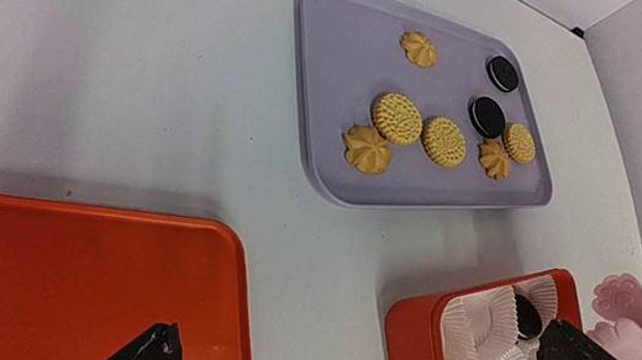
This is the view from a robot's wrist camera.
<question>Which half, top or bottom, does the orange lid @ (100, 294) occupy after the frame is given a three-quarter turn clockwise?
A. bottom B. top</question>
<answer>A. bottom</answer>
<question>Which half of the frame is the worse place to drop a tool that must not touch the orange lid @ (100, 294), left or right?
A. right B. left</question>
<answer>B. left</answer>
